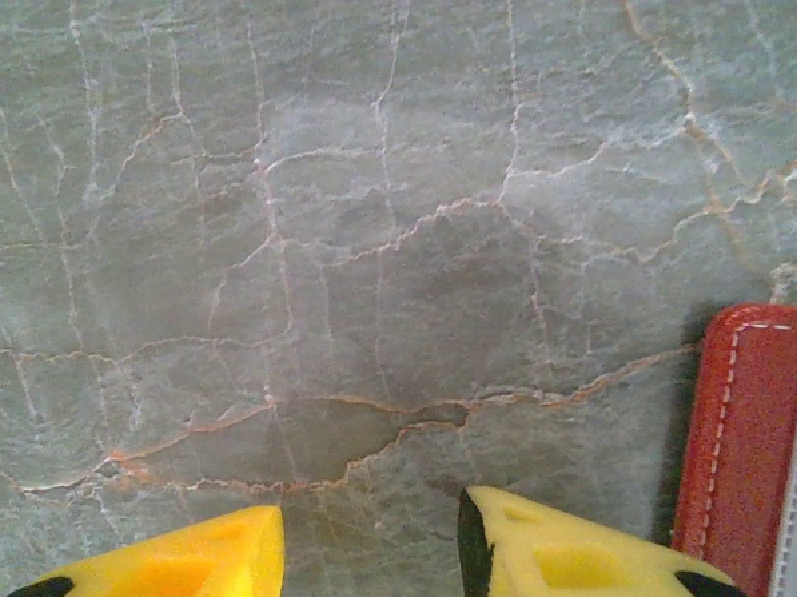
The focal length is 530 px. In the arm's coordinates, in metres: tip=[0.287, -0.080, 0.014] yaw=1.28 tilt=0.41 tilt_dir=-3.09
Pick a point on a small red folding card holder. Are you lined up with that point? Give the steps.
Small red folding card holder: pixel (736, 521)
Going straight down, the gripper lands at: (374, 503)
Offset right in the picture ≈ 0.059 m
Offset up in the picture ≈ 0.002 m
Picture right, in the arm's axes = (cos(yaw), sin(yaw)) = (cos(1.28), sin(1.28)) = (0.287, 0.958)
Picture up, in the arm's axes = (-sin(yaw), cos(yaw)) = (-0.958, 0.287)
Move = offset right × picture right + offset up × picture up = 0.059 × (0.287, 0.958) + 0.002 × (-0.958, 0.287) = (0.015, 0.057) m
Target = tip + move = (0.287, -0.080) + (0.015, 0.057) = (0.302, -0.023) m
Length of the move = √(0.015² + 0.057²) = 0.059 m
Lined up (within 0.02 m)? 0.059 ≥ 0.02, so no
